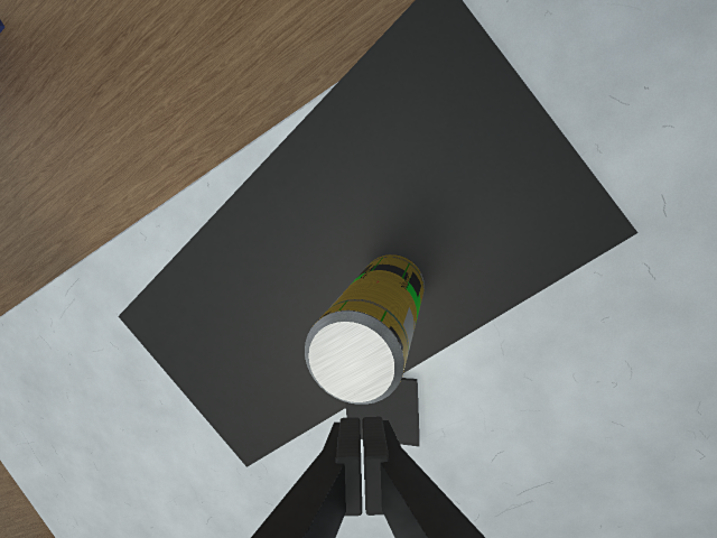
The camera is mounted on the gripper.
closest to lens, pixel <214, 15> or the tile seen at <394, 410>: The tile seen at <394, 410>.
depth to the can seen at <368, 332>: 17.2 cm.
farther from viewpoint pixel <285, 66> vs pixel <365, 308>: Pixel <285, 66>.
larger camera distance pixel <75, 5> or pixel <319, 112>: Pixel <75, 5>.
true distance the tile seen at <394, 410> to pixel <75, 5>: 183.8 cm.
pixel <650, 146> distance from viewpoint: 23.6 cm.
